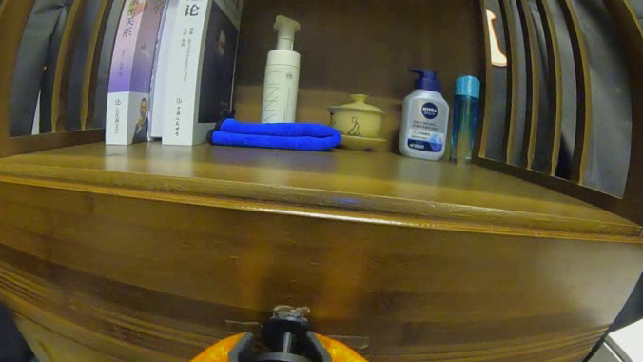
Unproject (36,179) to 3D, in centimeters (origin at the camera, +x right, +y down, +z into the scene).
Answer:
(-17.2, -0.8, 13.2)

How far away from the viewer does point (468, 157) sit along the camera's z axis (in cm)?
40.0

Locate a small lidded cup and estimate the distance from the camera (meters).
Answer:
(357, 119), 0.385 meters

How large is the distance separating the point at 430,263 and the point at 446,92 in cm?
41.8

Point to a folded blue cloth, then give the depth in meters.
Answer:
(274,135), 0.322 meters

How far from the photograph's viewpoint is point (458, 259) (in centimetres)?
13.3

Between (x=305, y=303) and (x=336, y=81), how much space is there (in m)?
0.410

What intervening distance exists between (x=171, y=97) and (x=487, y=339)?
13.47 inches

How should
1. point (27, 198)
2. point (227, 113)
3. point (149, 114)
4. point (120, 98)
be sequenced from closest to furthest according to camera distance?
point (27, 198), point (120, 98), point (149, 114), point (227, 113)

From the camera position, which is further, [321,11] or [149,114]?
[321,11]

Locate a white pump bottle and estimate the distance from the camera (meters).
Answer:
(282, 73), 0.365 meters

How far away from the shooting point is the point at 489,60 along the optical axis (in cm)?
42.3

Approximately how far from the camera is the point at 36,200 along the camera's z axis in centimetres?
12.9

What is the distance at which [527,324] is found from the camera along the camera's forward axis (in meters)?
0.139

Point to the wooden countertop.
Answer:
(338, 183)

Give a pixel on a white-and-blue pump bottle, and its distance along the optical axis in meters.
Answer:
(425, 116), 0.386 meters

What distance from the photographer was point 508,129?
15.07 inches

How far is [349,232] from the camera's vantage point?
0.131 m

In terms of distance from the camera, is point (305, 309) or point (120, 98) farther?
point (120, 98)

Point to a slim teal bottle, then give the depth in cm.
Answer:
(464, 116), 38.8 cm

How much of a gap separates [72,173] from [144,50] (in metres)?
0.212

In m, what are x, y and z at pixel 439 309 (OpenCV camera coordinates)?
(0.061, 0.070, 0.135)

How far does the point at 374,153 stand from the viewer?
38.1cm
